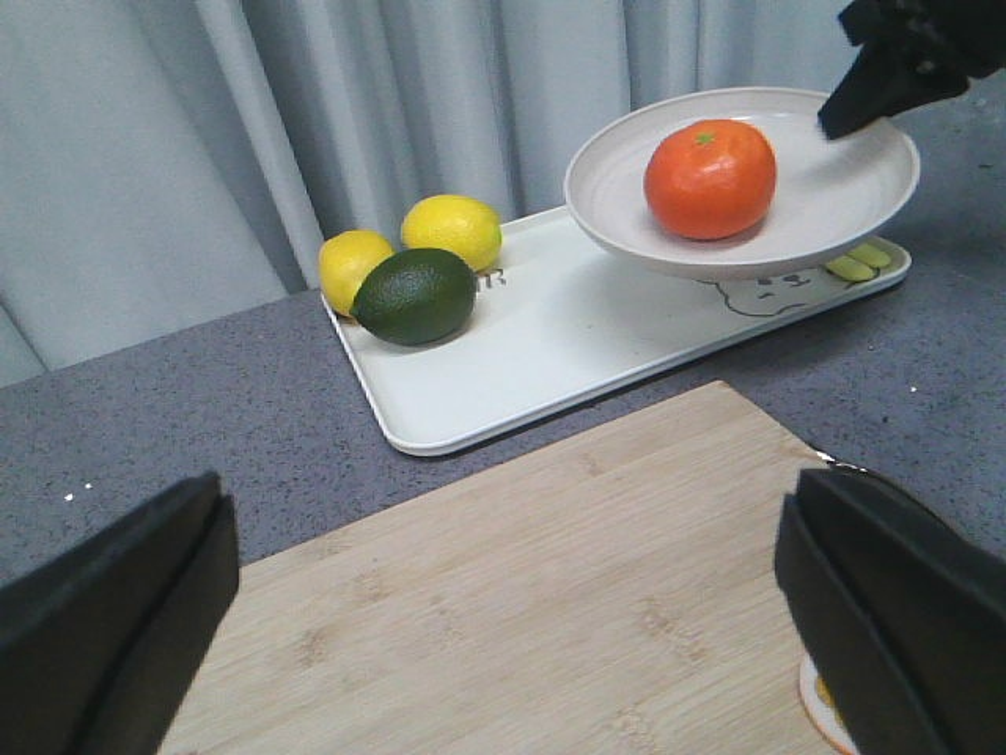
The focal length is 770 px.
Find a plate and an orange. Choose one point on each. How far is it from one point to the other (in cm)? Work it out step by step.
Plate: pixel (840, 187), depth ≈ 45.9 cm
Orange: pixel (711, 173), depth ≈ 42.8 cm
Offset across the image ≈ 8.4 cm
Depth offset = 45.9 − 42.8 = 3.1 cm
Distance = √(offset across the image² + depth offset²) = √(8.4² + 3.1²) = 9.0 cm
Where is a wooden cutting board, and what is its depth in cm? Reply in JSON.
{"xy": [574, 598], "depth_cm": 32.8}
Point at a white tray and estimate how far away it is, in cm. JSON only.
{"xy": [571, 323], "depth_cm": 53.6}
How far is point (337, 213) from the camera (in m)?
0.676
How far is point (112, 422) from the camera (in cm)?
52.4
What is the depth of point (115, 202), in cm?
56.4
